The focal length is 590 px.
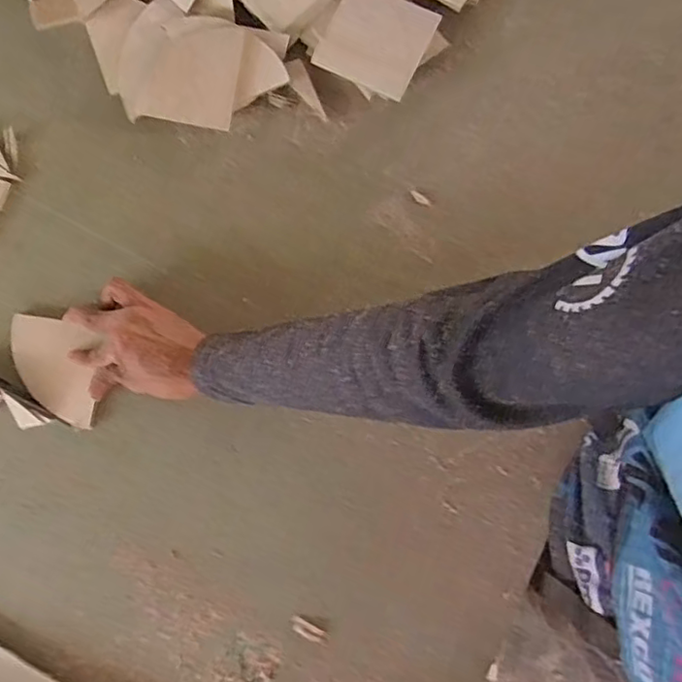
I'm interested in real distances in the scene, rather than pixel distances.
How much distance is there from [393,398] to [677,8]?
56.8 centimetres

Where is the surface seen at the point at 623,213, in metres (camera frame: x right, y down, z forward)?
(0.283, -0.130, 0.629)

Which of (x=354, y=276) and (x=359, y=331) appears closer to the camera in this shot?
(x=359, y=331)

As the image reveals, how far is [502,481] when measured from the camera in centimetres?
58.7

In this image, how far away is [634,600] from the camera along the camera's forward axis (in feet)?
1.368

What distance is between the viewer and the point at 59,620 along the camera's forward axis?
0.538m

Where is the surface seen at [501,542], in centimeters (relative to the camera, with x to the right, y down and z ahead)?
(14.5, 18.6, 57.7)

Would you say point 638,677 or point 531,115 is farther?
point 531,115

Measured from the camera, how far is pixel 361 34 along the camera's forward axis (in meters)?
0.593

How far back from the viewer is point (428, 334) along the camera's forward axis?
0.383 metres

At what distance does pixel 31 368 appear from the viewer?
22.04 inches

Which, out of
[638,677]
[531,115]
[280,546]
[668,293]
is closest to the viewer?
[668,293]

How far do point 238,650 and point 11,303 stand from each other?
401mm

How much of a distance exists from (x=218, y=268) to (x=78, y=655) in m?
0.387

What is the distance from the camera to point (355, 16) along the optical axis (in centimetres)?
59.3

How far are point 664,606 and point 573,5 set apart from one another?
58.3 cm

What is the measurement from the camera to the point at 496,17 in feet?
2.062

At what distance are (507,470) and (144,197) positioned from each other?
45.6 centimetres

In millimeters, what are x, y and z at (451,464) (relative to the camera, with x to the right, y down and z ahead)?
(103, 117, 586)

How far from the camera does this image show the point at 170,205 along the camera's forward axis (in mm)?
604

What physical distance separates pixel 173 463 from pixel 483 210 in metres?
0.404

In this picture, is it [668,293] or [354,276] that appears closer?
[668,293]

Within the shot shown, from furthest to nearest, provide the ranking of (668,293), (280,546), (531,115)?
(531,115) > (280,546) > (668,293)
